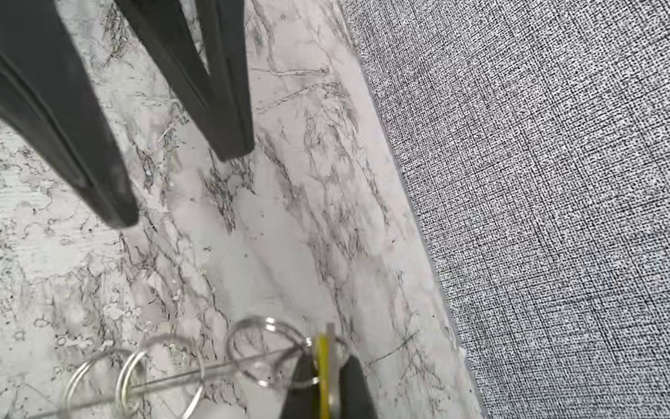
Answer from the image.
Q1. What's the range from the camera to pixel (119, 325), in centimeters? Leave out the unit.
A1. 33.8

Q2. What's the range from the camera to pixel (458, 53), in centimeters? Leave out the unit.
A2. 60.6

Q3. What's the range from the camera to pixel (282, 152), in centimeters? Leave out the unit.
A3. 50.6

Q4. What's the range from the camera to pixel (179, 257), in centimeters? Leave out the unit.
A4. 38.5

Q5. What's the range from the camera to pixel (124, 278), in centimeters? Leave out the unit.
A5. 35.0

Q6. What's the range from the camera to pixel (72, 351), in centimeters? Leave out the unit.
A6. 31.4

